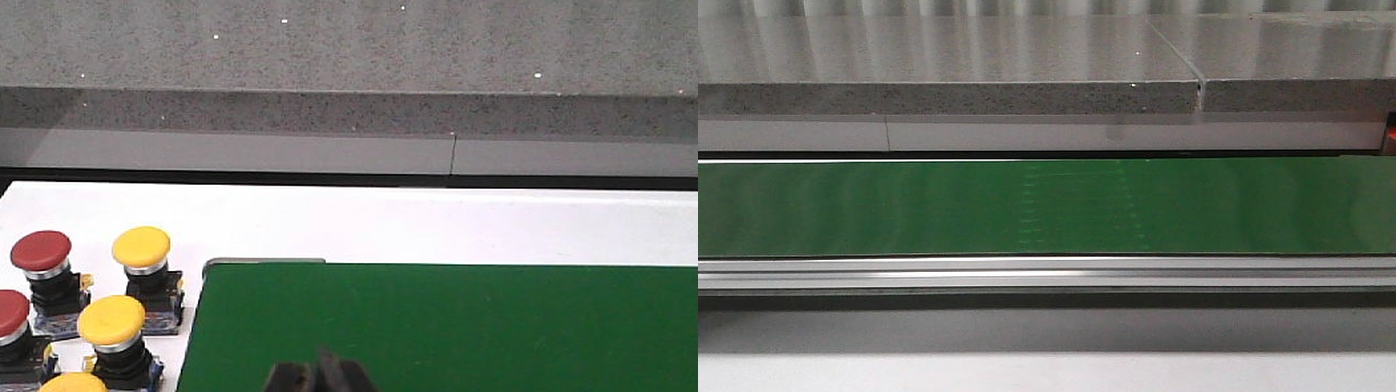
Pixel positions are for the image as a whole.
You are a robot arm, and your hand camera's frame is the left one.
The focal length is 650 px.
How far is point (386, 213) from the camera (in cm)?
57.5
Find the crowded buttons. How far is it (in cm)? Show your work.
Pixel: (111, 322)
Opposite edges: (79, 322), (143, 322)
Apparent span = 143 - 79 = 64 px
Physical span ≈ 3.7 cm
Depth = focal length × physical span / apparent span = 650 × 3.7 / 64 = 37.6 cm
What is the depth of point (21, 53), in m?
0.617
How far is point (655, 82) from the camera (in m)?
0.543
